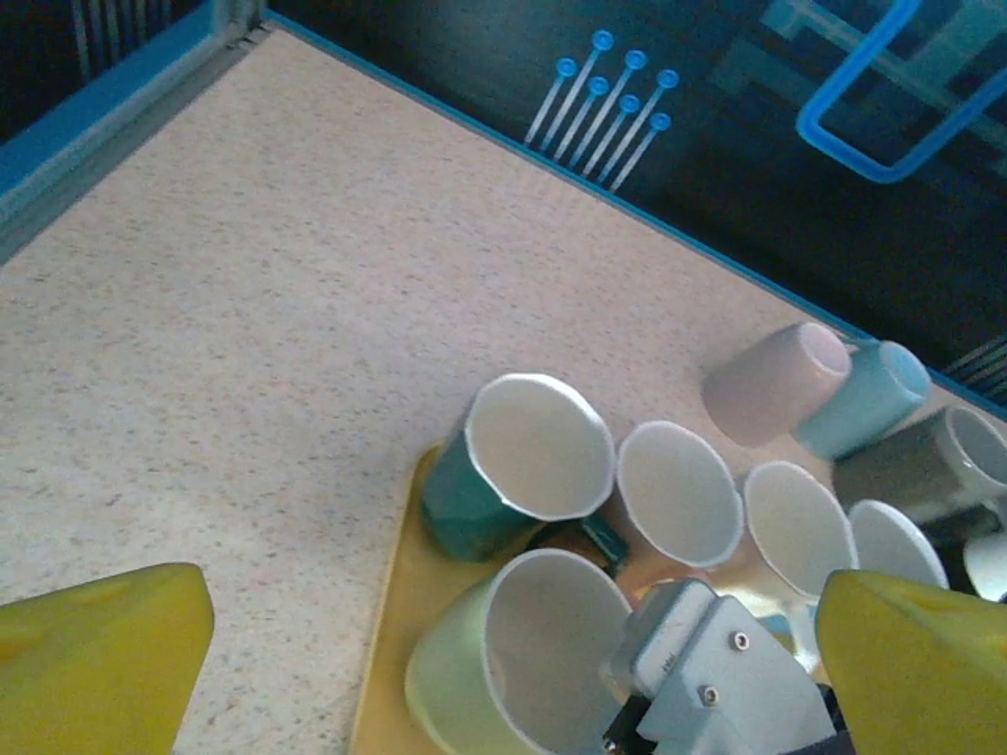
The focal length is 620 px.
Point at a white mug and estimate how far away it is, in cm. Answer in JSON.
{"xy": [798, 535], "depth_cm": 38.0}
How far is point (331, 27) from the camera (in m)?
0.627
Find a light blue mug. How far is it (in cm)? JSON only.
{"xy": [886, 386], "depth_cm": 51.1}
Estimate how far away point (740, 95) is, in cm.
59.3
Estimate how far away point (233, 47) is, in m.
0.561
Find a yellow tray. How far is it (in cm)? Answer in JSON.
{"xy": [425, 581], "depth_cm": 36.3}
